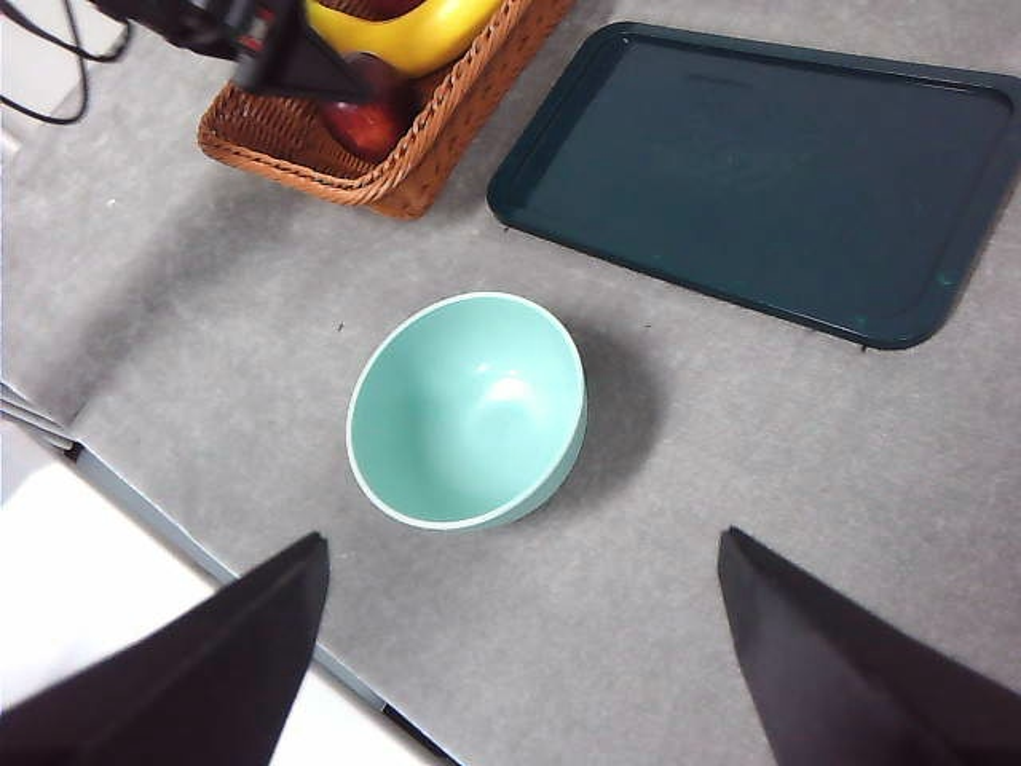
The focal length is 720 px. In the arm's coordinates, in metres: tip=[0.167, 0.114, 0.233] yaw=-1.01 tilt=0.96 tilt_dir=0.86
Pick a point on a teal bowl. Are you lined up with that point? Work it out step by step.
Teal bowl: at (465, 410)
Where the gripper would land if lowered straight down: (718, 702)
Error right in the picture ≈ -0.112 m
Error up in the picture ≈ 0.143 m
Picture right, in the arm's axes = (cos(yaw), sin(yaw)) = (cos(-1.01), sin(-1.01)) = (0.532, -0.847)
Picture up, in the arm's axes = (-sin(yaw), cos(yaw)) = (0.847, 0.532)
Move = error right * picture right + error up * picture up = -0.112 * (0.532, -0.847) + 0.143 * (0.847, 0.532) = (0.062, 0.171) m
Target = tip + move = (0.167, 0.114) + (0.062, 0.171) = (0.229, 0.285) m
Distance to move = sqrt(0.062^2 + 0.171^2) = 0.182 m
Lined up (within 0.02 m)? 0.182 >= 0.02, so no
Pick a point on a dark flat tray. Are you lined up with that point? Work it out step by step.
Dark flat tray: at (764, 171)
Where the gripper would land if lowered straight down: (718, 702)
Error right in the picture ≈ 0.060 m
Error up in the picture ≈ 0.260 m
Picture right, in the arm's axes = (cos(yaw), sin(yaw)) = (cos(-1.01), sin(-1.01)) = (0.532, -0.847)
Picture up, in the arm's axes = (-sin(yaw), cos(yaw)) = (0.847, 0.532)
Move = error right * picture right + error up * picture up = 0.060 * (0.532, -0.847) + 0.260 * (0.847, 0.532) = (0.252, 0.087) m
Target = tip + move = (0.167, 0.114) + (0.252, 0.087) = (0.419, 0.201) m
Distance to move = sqrt(0.252^2 + 0.087^2) = 0.267 m
Lined up (within 0.02 m)? 0.267 >= 0.02, so no
